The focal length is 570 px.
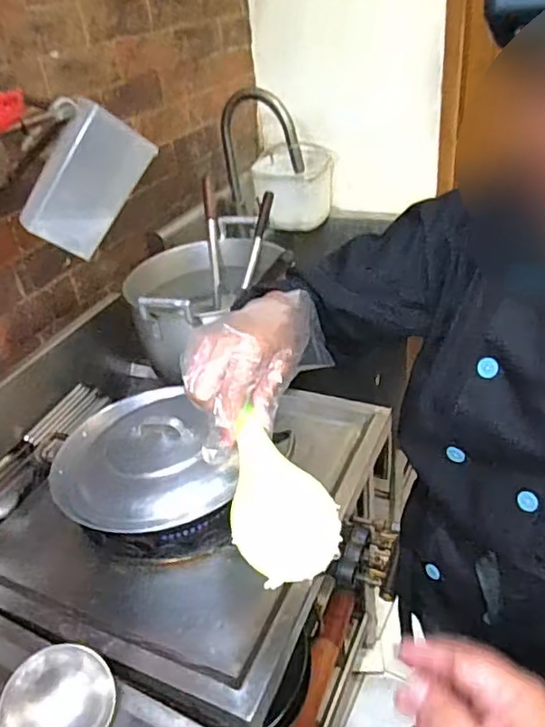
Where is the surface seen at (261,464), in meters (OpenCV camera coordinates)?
(-0.008, 0.071, 0.408)

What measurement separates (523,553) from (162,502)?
503 millimetres

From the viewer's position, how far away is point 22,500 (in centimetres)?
102.8

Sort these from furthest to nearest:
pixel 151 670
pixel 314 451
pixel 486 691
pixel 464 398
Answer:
1. pixel 314 451
2. pixel 151 670
3. pixel 464 398
4. pixel 486 691

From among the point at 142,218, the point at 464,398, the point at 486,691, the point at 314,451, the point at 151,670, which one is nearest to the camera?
the point at 486,691

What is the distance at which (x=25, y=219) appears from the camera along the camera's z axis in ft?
2.801

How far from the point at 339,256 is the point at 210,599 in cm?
51.1

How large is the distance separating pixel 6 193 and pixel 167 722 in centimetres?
85.3

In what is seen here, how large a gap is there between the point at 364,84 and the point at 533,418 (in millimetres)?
1307

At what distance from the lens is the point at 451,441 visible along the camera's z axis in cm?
60.2

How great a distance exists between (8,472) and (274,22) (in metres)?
1.319

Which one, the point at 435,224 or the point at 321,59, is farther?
the point at 321,59

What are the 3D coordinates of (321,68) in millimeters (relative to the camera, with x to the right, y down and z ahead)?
(135, -813, 1581)

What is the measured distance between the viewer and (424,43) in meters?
1.433

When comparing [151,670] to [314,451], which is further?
[314,451]

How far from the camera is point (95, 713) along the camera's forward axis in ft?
2.281

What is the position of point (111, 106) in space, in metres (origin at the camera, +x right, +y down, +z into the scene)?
(-0.336, -0.536, 1.199)

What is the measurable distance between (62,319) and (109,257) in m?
0.185

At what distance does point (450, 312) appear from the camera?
1.986 ft

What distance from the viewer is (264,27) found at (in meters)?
1.563

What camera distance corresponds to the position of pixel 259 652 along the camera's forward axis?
29.33 inches

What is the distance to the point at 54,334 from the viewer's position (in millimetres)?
1177
